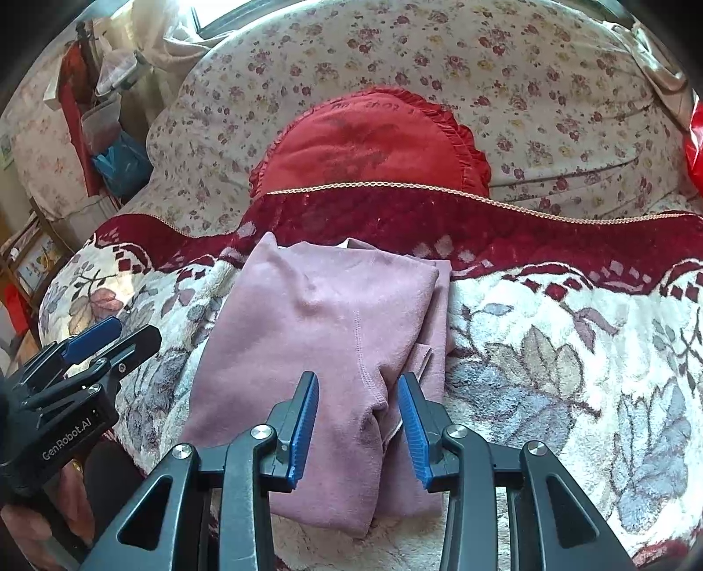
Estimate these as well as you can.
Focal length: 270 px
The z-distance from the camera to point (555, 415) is 15.4 centimeters.
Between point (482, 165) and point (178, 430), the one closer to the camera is point (178, 430).
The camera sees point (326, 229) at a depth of 33.1 centimeters.
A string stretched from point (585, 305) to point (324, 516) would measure 30.9 centimeters.
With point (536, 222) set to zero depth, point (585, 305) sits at -9.2 centimeters.
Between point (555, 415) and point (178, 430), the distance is 33.8 centimeters.
